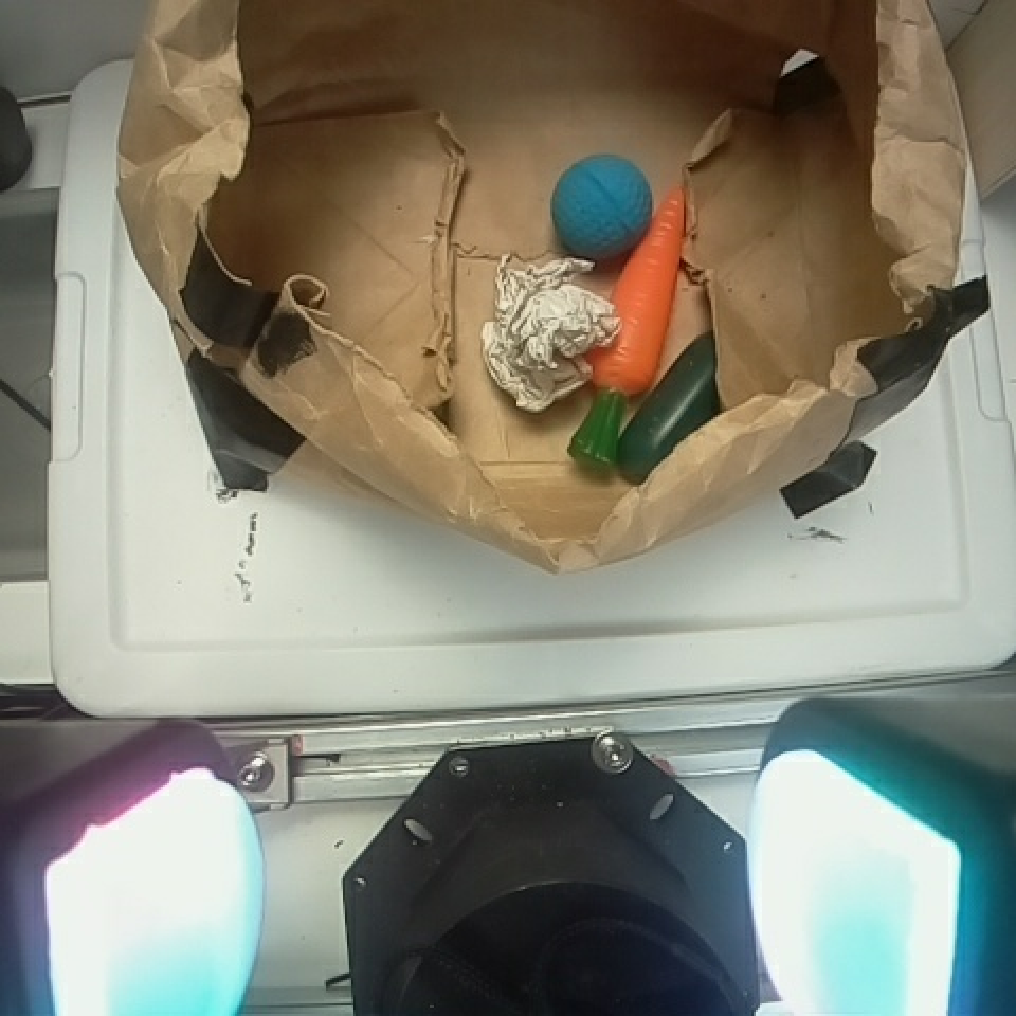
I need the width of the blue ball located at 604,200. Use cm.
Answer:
Approximately 3.8 centimeters.
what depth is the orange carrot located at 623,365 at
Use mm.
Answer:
About 268 millimeters from the camera.
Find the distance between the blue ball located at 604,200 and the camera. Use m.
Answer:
Depth: 0.260 meters.
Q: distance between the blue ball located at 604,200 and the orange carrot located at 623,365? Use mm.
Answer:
I'd say 62 millimeters.
